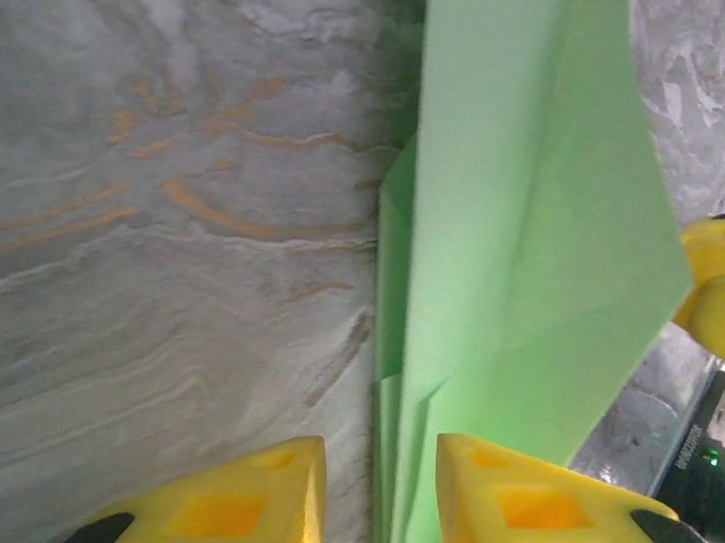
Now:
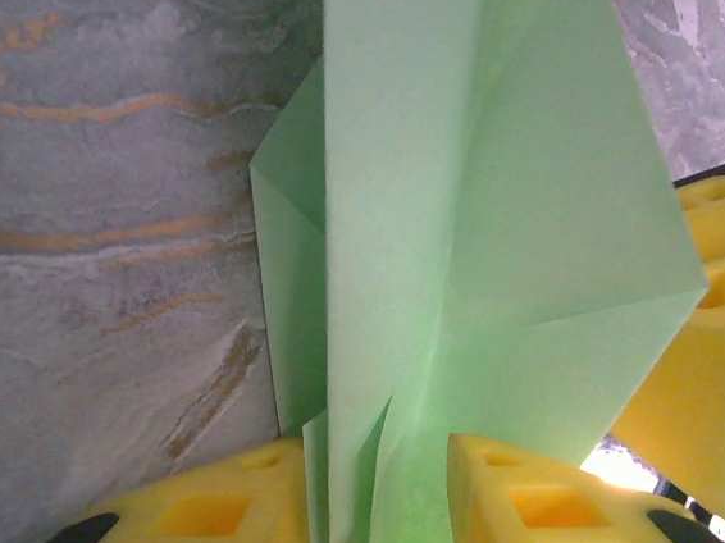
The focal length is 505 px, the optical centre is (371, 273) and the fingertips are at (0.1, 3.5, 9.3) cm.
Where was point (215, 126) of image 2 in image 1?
[361, 159]
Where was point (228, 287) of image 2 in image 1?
[357, 280]
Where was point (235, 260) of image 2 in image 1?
[362, 260]
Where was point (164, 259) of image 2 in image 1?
[322, 252]
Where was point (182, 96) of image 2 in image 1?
[345, 136]
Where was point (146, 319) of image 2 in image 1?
[307, 296]
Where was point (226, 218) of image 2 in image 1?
[360, 227]
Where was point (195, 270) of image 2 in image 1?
[339, 264]
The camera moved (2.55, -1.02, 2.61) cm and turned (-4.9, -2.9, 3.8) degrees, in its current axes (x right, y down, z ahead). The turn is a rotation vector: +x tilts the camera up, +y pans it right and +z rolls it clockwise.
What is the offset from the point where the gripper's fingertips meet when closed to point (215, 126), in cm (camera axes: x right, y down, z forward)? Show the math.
Match in image 1: (361, 159)
Lens distortion: small
With the camera's turn undone = (361, 159) rotated by (4.9, 2.9, -3.8) degrees = (377, 113)
Parallax in x = 377 - 215 = 162 px
Pixels from centre = 377 - 371 = 6 px
Depth = (focal length * move right - pixels from centre * move ahead) / parallax = (505 * 2.55 - 6 * 2.61) / 162 = (1287.75 - 15.66) / 162 = 1272.09 / 162 = 7.9 cm
Right of the camera = (x - centre x) * depth / focal length = (215 - 371) * 7.9 / 505 = -2.4 cm
Down from the camera = (y - centre y) * depth / focal length = (126 - 273) * 7.9 / 505 = -2.3 cm
Offset = (right, down, depth) - fingertips = (-2.4, -2.3, 7.9) - (0.1, 3.5, 9.3) = (-2.5, -5.8, -1.4) cm
Between the fingers? no
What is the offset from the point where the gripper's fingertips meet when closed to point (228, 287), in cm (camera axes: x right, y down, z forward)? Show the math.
Match in image 1: (357, 280)
Lens distortion: small
With the camera's turn undone = (357, 280) rotated by (4.9, 2.9, -3.8) degrees = (382, 237)
Parallax in x = 382 - 228 = 154 px
Pixels from centre = 382 - 371 = 11 px
Depth = (focal length * move right - pixels from centre * move ahead) / parallax = (505 * 2.55 - 11 * 2.61) / 154 = (1287.75 - 28.71) / 154 = 1259.04 / 154 = 8.2 cm
Right of the camera = (x - centre x) * depth / focal length = (228 - 371) * 8.2 / 505 = -2.3 cm
Down from the camera = (y - centre y) * depth / focal length = (287 - 273) * 8.2 / 505 = 0.2 cm
Offset = (right, down, depth) - fingertips = (-2.3, 0.2, 8.2) - (0.1, 3.5, 9.3) = (-2.4, -3.3, -1.1) cm
Between the fingers? no
